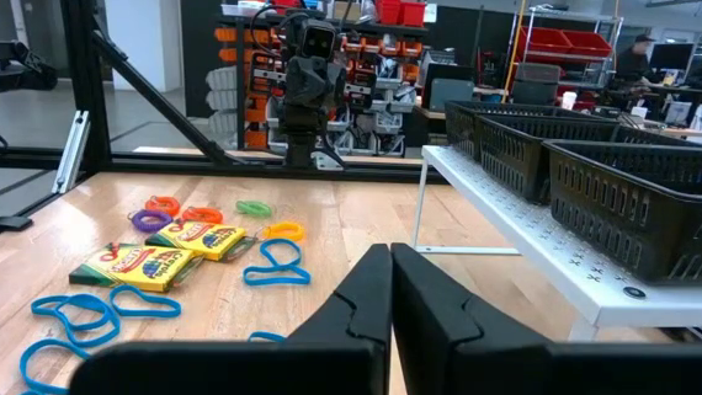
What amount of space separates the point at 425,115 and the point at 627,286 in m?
2.173

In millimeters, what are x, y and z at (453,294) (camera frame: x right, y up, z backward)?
(19, -18, -74)

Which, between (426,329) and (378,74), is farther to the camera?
(378,74)

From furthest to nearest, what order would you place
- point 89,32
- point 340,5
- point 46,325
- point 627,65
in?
point 627,65 → point 340,5 → point 89,32 → point 46,325

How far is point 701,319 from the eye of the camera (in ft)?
0.609

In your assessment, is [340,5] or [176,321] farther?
[340,5]

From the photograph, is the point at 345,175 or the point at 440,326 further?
the point at 345,175

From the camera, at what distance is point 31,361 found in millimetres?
299

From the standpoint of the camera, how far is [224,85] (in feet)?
8.638

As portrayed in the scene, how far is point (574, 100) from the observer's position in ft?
9.402

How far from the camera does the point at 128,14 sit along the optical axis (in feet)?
13.967

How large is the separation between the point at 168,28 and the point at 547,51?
404.0 centimetres

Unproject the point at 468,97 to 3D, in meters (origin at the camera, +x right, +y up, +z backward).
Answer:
(0.672, 0.572, -2.264)

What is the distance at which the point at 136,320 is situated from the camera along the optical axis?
35.2cm

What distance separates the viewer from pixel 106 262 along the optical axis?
0.415m

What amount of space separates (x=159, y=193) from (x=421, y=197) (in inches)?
16.39

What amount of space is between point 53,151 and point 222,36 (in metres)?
2.021

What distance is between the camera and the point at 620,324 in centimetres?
19.4

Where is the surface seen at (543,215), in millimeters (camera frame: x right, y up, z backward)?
(138, -13, -285)

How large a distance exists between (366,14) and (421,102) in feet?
1.976

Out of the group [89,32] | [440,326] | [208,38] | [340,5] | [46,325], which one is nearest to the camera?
[440,326]

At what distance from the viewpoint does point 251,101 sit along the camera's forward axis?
2.636 m

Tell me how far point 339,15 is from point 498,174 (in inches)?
83.55
